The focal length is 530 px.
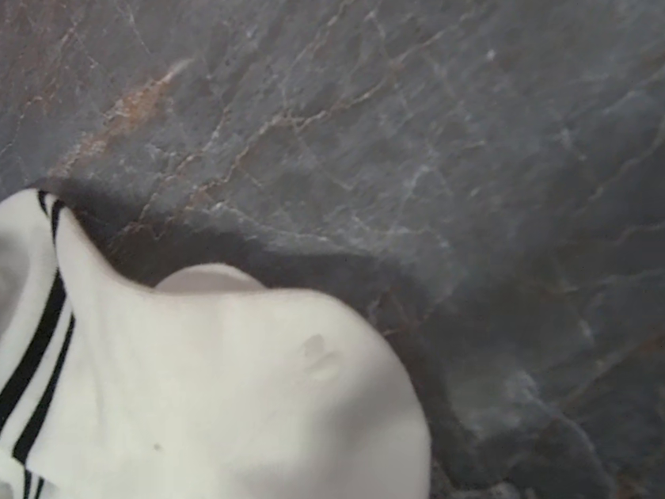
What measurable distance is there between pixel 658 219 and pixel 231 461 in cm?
9.3

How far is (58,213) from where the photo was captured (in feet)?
0.504

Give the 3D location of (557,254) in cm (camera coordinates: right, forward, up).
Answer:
(3.9, 9.2, -0.1)

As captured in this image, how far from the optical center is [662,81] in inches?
3.25

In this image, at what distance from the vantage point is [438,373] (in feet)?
0.344

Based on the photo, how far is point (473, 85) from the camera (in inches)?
3.91

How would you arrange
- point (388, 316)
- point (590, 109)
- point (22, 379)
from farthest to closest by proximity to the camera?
1. point (22, 379)
2. point (388, 316)
3. point (590, 109)

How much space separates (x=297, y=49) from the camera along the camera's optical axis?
122mm

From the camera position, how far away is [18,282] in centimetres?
15.8

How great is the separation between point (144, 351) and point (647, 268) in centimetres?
10.6

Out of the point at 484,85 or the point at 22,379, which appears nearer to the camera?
the point at 484,85

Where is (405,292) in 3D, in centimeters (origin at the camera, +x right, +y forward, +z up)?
(1.5, 10.9, -0.8)

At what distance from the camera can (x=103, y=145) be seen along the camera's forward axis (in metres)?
0.164

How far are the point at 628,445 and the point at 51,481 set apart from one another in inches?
5.81

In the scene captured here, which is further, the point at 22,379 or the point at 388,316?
the point at 22,379

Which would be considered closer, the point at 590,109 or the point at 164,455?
the point at 590,109

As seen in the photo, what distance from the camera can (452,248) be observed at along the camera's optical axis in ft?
0.337

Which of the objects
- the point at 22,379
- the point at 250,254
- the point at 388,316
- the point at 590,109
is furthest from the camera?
the point at 22,379

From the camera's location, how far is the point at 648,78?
0.275 feet

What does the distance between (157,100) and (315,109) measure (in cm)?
5.5

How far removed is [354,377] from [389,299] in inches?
0.68

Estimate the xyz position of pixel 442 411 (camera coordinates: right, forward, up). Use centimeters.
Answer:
(2.2, 10.5, -3.0)
